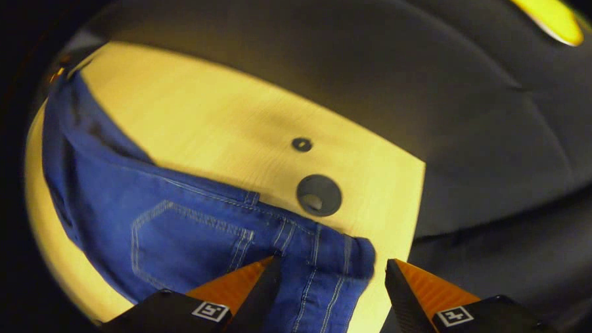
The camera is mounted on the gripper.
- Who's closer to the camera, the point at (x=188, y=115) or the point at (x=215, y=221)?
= point at (x=215, y=221)
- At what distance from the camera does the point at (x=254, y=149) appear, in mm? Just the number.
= 264
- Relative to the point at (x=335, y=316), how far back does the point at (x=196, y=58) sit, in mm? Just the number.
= 177
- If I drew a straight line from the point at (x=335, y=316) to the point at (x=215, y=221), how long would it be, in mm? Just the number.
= 167
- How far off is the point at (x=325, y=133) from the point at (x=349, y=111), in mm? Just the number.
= 58
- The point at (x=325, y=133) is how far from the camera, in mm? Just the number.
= 299
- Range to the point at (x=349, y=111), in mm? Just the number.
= 307
